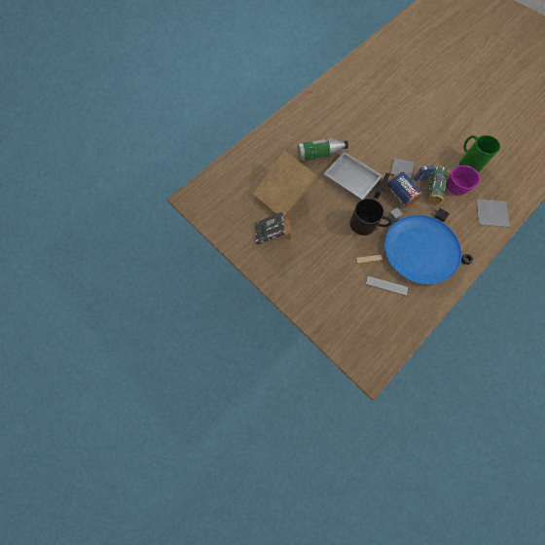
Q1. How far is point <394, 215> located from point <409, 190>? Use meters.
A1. 0.100 metres

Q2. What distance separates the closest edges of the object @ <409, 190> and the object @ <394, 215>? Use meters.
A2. 0.030 metres

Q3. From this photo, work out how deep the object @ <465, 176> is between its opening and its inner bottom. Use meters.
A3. 0.057 metres

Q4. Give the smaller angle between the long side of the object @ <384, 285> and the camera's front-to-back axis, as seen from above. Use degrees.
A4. 68 degrees

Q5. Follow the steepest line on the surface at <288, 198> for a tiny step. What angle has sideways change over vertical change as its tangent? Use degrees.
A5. 62 degrees

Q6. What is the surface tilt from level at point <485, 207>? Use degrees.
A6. 0 degrees

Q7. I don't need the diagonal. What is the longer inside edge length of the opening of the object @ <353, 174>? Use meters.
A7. 0.161 metres

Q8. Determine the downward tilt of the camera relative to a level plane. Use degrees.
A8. 70 degrees

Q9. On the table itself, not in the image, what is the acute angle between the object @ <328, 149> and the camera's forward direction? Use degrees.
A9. 84 degrees

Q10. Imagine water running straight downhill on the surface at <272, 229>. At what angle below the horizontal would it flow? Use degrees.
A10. 34 degrees

